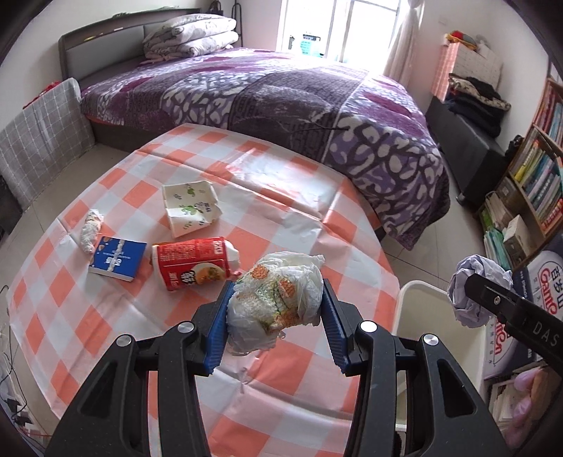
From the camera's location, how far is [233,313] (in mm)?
93

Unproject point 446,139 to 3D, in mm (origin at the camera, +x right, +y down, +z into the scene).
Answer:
(1227, -683, 1108)

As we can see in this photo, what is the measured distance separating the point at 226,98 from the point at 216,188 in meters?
0.304

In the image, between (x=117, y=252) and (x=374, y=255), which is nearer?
(x=117, y=252)

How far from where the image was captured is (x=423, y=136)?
431 millimetres

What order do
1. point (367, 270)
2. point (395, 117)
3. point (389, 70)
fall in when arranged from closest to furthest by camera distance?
point (367, 270), point (395, 117), point (389, 70)

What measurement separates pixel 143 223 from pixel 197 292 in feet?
0.502

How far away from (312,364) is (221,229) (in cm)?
21.4

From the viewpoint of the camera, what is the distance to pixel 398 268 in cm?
59.9

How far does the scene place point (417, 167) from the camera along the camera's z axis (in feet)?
1.244

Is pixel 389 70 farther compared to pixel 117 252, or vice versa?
pixel 389 70

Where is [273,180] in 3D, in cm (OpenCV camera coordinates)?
(-0.6, -9.0, 36.6)

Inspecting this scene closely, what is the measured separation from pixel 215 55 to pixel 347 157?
54.71 inches

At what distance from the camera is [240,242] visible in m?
0.294

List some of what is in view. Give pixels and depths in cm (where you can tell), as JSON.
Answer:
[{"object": "purple-patterned bed", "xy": [281, 102], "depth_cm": 44.0}, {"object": "bright window", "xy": [337, 25]}]

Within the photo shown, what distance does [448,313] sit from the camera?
0.891 ft

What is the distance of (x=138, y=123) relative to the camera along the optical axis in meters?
0.618

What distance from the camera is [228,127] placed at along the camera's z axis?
1.655 ft
